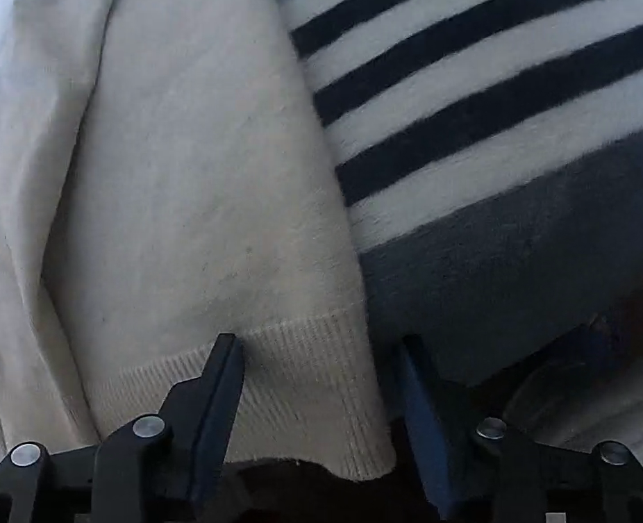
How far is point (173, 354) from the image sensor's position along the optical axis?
0.427 feet

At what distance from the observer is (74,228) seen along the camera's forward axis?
157 millimetres

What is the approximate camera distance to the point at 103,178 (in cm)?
14.9

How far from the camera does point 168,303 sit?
131 mm

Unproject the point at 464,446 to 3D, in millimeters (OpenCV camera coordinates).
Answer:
(27, 35, 73)

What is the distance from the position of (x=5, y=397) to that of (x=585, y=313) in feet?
0.808

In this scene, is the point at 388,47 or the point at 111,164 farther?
the point at 111,164

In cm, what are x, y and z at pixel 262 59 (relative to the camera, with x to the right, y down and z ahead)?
(-1.8, -6.0, 11.7)

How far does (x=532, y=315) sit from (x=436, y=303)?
0.024 meters

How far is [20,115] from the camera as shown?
0.168m

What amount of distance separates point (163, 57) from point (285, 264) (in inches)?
3.67

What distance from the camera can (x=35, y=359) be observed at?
0.522 ft

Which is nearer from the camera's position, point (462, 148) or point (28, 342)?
point (462, 148)

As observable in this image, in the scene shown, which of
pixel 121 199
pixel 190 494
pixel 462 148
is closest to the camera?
pixel 190 494

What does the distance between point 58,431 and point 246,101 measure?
0.157m

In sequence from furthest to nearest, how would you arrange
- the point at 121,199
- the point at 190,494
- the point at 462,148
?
the point at 121,199 > the point at 462,148 > the point at 190,494

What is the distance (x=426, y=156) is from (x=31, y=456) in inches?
4.31

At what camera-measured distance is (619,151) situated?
7.9cm

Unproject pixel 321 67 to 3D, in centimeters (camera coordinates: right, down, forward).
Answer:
(0.0, -5.4, 11.1)

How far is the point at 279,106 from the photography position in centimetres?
11.2

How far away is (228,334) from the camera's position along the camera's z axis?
0.114 metres

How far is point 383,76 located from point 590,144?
0.181 ft

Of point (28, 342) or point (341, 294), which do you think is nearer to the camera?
point (341, 294)
